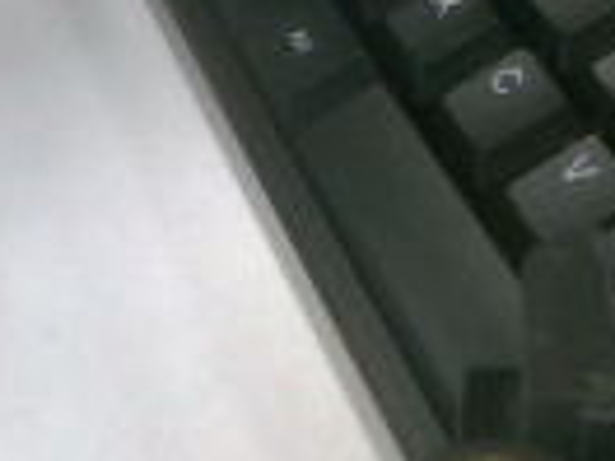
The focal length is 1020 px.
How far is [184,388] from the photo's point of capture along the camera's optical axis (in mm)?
156

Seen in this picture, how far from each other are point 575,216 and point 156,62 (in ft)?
0.311

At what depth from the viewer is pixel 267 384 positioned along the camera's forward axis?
151 mm

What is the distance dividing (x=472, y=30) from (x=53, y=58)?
0.090m

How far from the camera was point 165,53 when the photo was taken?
193 millimetres

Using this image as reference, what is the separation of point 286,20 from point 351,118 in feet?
0.077

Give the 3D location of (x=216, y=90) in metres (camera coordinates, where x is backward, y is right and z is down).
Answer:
(-0.167, -0.013, -0.022)

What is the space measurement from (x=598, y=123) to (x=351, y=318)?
0.043 metres

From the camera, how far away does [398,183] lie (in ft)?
0.458

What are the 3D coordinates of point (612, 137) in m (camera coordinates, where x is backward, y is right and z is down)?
(-0.132, 0.041, -0.013)

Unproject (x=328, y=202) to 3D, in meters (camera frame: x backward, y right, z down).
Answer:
(-0.144, 0.003, -0.004)

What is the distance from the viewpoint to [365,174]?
0.468ft

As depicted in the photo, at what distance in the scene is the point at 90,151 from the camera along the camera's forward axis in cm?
18.7

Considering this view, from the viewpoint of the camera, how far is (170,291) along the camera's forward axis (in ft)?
0.546

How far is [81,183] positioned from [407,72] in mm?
65

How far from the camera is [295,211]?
14.8 cm

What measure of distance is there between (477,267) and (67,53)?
10.5 cm

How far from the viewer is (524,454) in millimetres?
69
